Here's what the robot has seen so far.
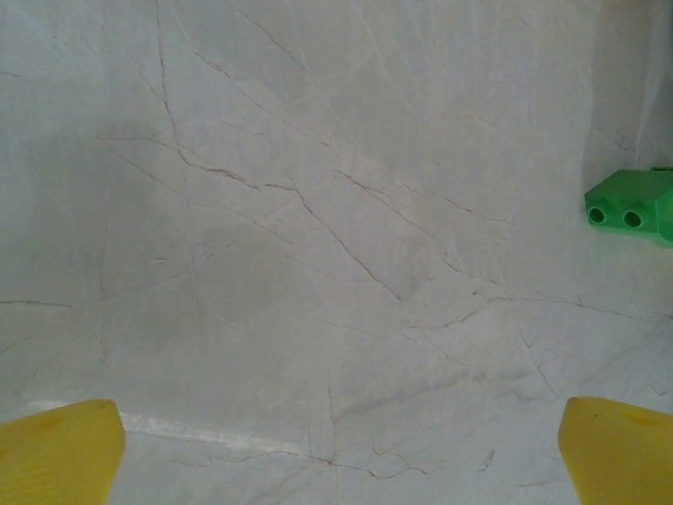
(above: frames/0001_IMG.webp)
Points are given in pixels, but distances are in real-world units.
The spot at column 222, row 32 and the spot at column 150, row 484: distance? Roughly 135mm.
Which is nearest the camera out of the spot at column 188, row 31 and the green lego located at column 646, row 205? The spot at column 188, row 31.
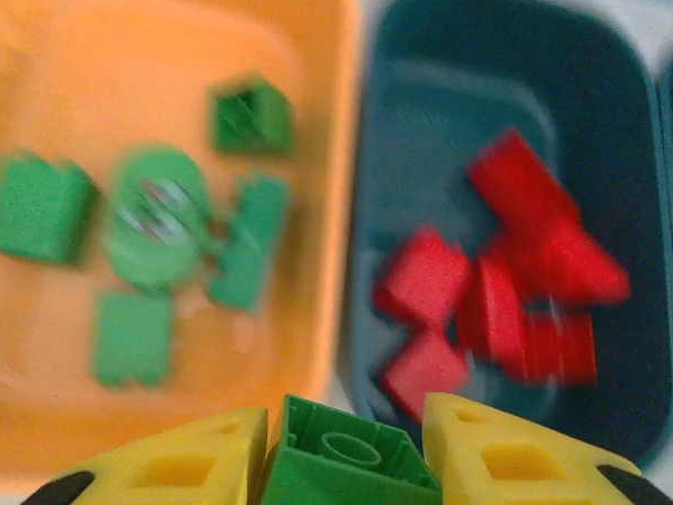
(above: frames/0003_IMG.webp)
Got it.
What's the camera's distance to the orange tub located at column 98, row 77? Roughly 222mm.
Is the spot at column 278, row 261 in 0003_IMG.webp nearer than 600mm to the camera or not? Yes.
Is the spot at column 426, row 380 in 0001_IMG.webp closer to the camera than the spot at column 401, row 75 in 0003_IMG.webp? Yes.
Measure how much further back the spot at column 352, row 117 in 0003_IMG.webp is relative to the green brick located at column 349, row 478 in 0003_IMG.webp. Roughly 127mm.
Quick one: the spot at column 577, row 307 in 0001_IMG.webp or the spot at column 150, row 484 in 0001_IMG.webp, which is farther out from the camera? The spot at column 577, row 307 in 0001_IMG.webp.
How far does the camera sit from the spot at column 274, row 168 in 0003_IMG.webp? Roughly 239mm.
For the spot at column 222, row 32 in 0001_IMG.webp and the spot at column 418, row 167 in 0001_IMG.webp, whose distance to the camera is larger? The spot at column 418, row 167 in 0001_IMG.webp.
